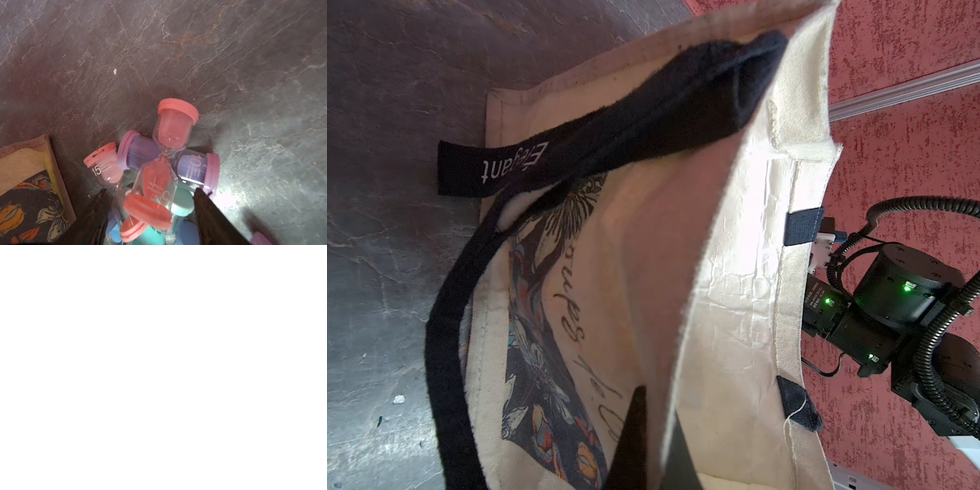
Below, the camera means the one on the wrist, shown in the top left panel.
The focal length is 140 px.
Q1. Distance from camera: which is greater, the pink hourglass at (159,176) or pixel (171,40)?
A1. pixel (171,40)

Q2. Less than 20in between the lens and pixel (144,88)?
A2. Yes

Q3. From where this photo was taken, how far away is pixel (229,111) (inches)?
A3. 6.2

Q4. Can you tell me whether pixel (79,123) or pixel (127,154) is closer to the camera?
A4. pixel (127,154)

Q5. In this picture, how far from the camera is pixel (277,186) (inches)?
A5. 6.0

